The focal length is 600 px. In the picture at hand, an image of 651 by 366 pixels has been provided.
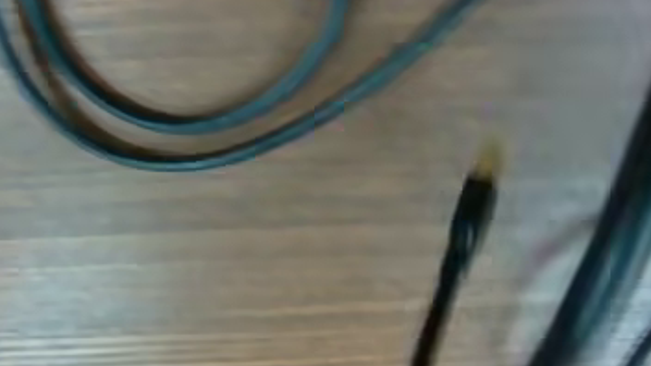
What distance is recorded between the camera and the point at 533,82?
20.4cm

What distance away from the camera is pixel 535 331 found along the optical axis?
0.808 feet

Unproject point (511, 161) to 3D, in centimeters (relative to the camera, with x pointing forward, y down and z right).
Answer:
(21.5, -0.7, 6.3)

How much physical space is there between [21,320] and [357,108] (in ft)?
0.519

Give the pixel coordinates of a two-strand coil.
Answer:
(191, 126)

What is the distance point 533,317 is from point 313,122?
0.118m

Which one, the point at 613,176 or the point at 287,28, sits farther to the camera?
the point at 613,176

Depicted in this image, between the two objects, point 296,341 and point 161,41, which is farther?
point 296,341

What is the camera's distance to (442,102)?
0.205 meters

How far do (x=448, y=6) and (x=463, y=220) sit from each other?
0.249 feet

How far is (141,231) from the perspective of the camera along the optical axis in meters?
0.216

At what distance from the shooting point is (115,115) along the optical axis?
0.197m

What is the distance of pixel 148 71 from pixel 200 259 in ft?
0.241

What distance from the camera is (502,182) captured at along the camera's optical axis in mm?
218

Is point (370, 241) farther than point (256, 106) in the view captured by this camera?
Yes

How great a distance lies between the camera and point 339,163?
21.1 centimetres

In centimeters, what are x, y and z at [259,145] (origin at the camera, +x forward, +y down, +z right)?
(20.6, -1.3, -2.3)

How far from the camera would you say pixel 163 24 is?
187mm
